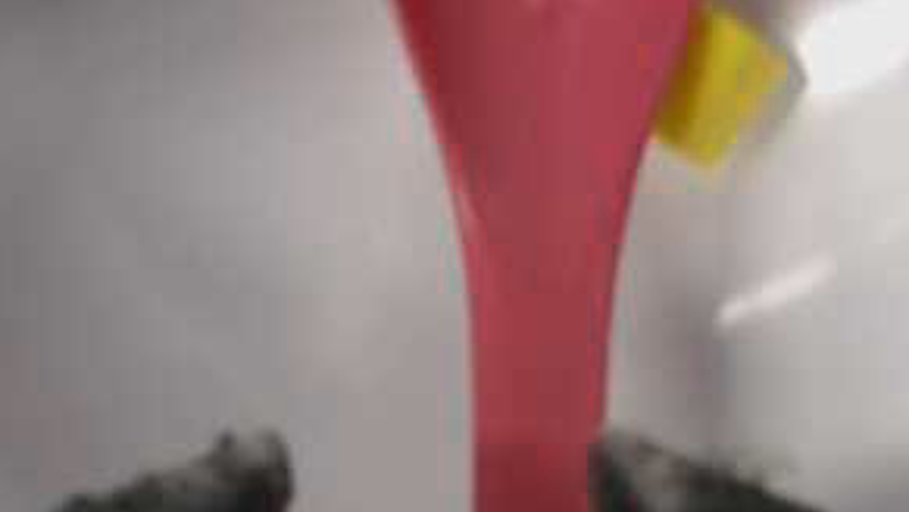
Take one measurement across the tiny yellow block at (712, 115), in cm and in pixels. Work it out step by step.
Actual size ≈ 1.5 cm
Edges: (690, 161), (755, 30)
Size in pixels = √((755 − 690)² + (161 − 30)²) = 146 px
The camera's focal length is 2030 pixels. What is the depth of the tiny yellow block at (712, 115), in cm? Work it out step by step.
Distance = focal length × actual size ÷ size in pixels = 2030 × 1.5 ÷ 146 = 20.9 cm
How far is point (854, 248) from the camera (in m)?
0.221
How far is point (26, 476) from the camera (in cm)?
19.1
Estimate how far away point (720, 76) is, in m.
0.215
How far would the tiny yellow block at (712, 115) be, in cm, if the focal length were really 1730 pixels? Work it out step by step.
Distance = focal length × actual size ÷ size in pixels = 1730 × 1.5 ÷ 146 = 17.8 cm
